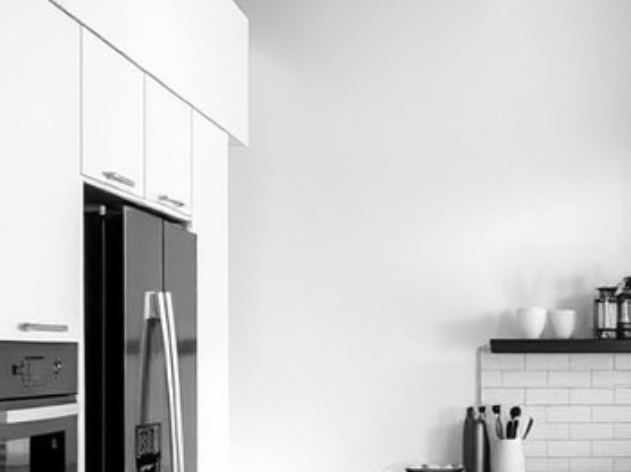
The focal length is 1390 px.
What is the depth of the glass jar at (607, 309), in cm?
579.3
